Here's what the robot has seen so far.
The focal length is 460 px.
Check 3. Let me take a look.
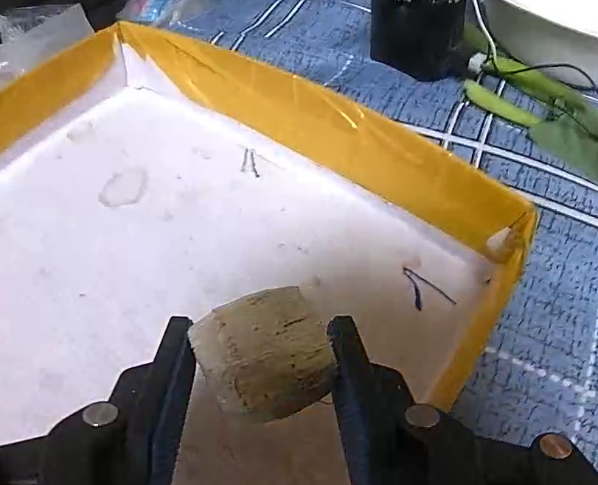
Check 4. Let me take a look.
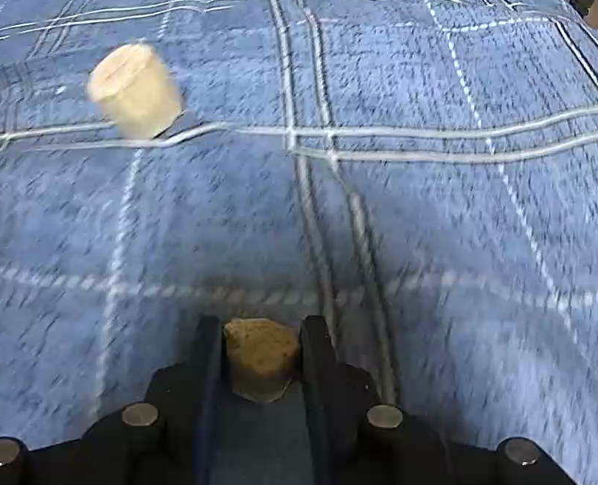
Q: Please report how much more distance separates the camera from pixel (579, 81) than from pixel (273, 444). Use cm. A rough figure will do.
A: 7
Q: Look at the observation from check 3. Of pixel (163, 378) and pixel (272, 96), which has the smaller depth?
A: pixel (163, 378)
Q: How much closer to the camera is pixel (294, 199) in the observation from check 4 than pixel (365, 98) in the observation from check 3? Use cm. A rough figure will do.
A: 7
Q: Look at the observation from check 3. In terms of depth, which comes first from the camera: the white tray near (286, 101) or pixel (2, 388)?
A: pixel (2, 388)
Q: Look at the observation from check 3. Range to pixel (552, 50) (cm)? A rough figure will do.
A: 22
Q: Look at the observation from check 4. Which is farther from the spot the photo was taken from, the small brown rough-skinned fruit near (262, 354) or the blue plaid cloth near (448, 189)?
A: blue plaid cloth
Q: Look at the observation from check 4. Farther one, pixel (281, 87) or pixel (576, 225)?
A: pixel (281, 87)
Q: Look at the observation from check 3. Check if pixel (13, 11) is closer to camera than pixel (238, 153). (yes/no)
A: no
